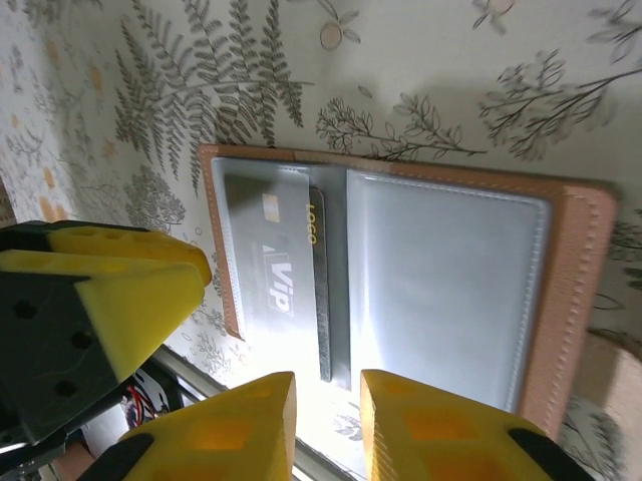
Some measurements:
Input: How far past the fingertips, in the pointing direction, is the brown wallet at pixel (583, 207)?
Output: 19 millimetres
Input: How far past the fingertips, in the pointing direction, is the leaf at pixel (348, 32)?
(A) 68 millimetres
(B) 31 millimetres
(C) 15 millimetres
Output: A
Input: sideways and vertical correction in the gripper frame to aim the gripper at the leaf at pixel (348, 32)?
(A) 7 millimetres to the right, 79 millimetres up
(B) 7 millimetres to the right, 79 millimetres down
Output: A
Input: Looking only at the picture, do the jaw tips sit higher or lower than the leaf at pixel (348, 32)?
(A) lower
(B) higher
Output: A
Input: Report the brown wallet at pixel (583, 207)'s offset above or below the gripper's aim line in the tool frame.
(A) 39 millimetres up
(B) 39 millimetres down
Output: A
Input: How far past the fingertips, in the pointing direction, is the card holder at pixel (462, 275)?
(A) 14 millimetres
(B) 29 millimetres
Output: B
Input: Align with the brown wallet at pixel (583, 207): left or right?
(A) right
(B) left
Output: A
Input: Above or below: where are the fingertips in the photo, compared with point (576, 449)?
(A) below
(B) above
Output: B
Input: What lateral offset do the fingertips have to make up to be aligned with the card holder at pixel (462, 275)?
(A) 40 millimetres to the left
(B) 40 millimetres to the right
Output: B
